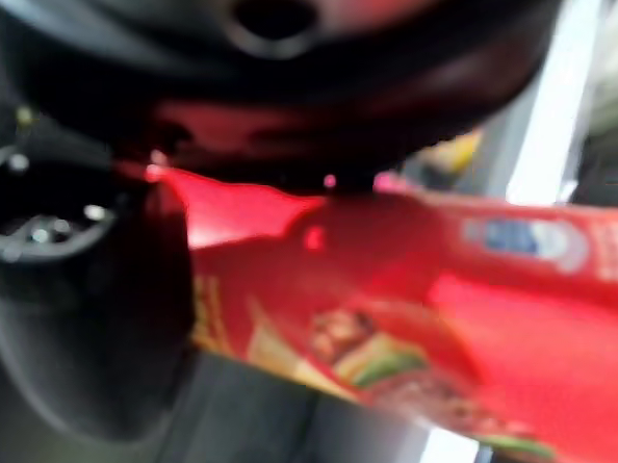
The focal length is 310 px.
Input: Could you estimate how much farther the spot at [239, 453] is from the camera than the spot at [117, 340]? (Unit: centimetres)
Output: About 39.8 cm.
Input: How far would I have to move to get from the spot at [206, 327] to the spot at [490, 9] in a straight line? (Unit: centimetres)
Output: About 9.1 cm.
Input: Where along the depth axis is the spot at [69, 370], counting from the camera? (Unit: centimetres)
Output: About 6.6 cm.
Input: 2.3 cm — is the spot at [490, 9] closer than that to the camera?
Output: No.
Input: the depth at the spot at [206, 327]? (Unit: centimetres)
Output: About 9.0 cm.
